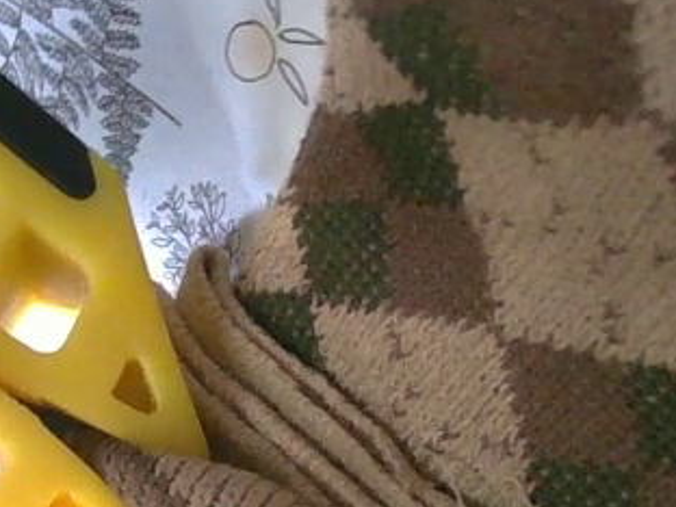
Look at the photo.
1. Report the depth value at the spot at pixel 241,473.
9.1 cm
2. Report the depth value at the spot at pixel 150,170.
12.6 cm
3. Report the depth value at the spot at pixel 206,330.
10.8 cm
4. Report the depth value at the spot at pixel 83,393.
8.9 cm
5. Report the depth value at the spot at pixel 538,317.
8.0 cm
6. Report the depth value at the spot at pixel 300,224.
9.8 cm
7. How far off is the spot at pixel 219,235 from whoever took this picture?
11.9 cm
